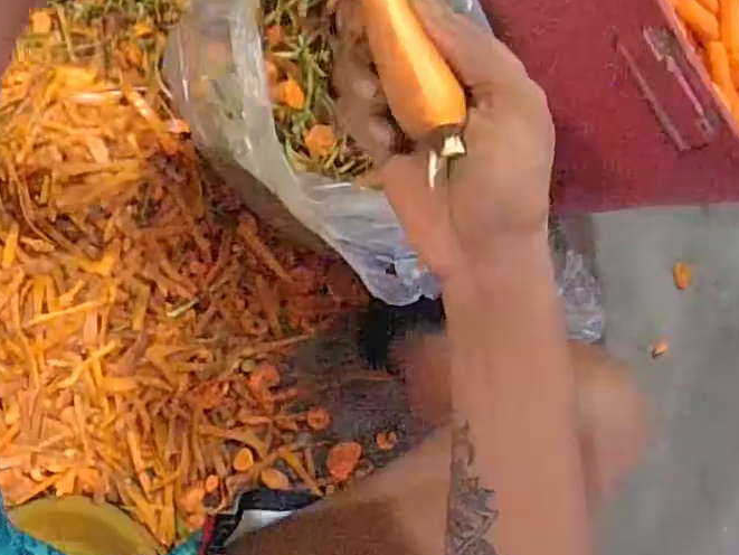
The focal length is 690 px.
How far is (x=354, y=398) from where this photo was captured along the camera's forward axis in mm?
924

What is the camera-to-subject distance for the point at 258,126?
1.843 ft

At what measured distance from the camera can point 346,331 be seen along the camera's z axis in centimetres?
91.7

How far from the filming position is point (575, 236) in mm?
1128

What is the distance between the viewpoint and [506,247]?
284 millimetres

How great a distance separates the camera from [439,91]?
0.270m

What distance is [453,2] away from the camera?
0.576 meters
